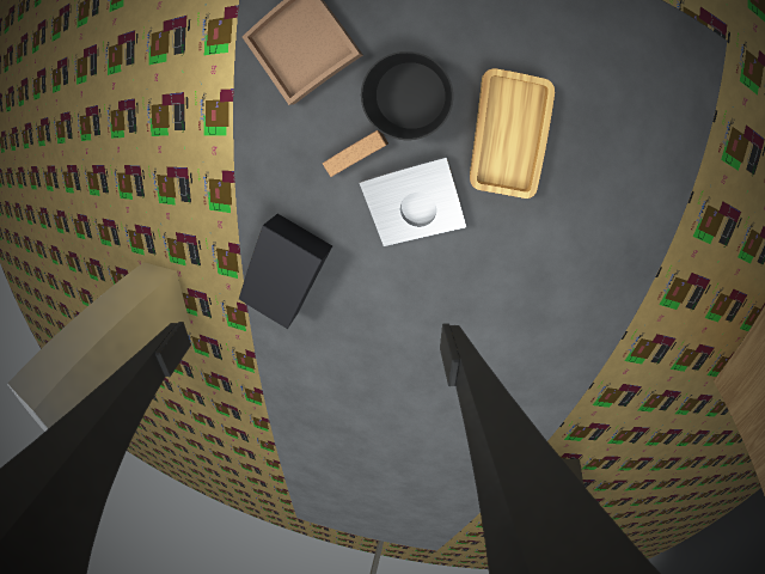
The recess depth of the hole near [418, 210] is 10 millimetres.
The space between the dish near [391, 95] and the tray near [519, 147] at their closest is 26 millimetres.
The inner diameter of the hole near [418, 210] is 39 millimetres.
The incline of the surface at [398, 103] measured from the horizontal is 0°.
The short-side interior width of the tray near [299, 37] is 81 millimetres.
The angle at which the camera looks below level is 56°.
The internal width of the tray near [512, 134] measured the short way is 56 millimetres.
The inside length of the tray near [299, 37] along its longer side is 91 millimetres.
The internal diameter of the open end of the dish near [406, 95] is 82 millimetres.
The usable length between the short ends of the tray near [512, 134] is 108 millimetres.
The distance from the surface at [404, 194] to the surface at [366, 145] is 64 millimetres.
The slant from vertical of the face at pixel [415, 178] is 90°.
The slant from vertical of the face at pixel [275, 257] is 90°.
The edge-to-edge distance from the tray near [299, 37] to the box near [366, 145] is 74 millimetres.
